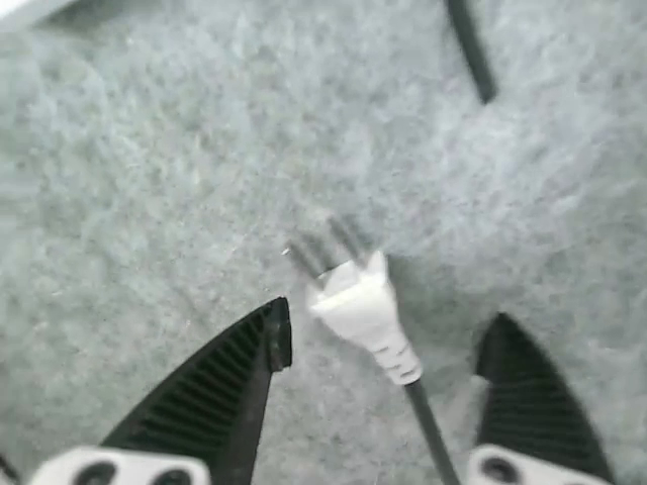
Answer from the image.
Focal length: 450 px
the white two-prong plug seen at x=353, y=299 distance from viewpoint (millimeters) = 124
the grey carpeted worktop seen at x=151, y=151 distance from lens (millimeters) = 116
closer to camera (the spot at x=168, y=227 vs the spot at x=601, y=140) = spot at x=601, y=140
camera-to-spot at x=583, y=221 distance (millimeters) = 116
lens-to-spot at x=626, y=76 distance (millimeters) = 99
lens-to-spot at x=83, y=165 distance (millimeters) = 119
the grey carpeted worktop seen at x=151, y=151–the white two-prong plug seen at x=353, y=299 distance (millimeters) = 65
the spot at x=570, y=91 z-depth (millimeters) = 102
